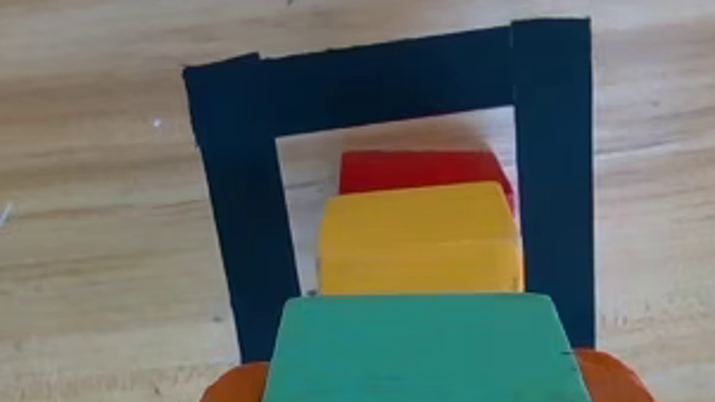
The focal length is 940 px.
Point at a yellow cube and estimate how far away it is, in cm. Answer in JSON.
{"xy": [421, 239], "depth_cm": 17.7}
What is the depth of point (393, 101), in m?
0.240
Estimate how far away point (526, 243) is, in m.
0.256
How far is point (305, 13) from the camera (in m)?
0.231
